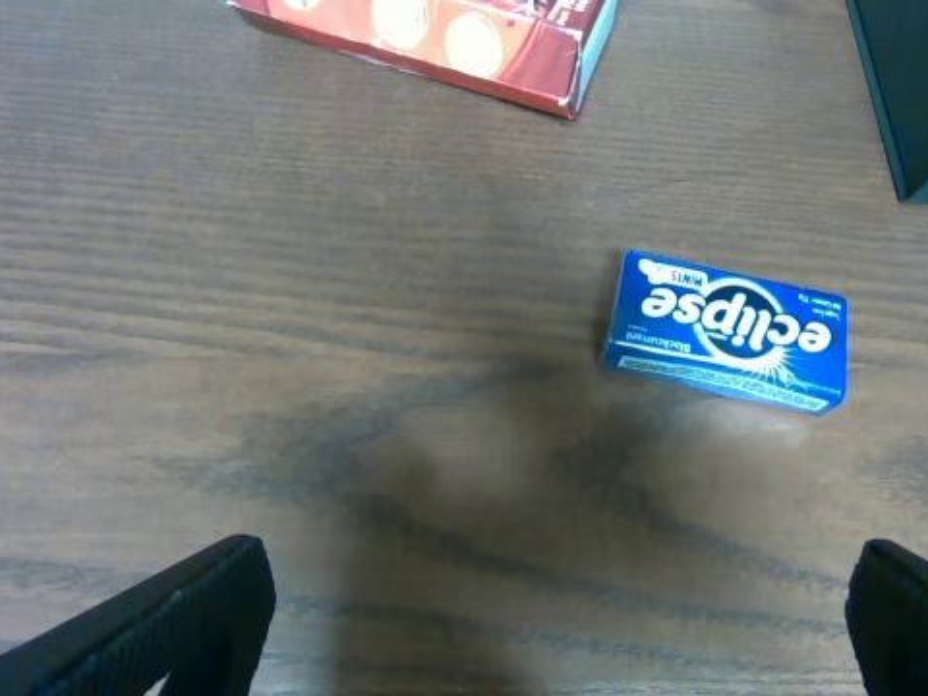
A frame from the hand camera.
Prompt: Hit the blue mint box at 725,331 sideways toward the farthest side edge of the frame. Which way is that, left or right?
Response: left

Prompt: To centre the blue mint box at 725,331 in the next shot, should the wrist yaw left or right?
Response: right

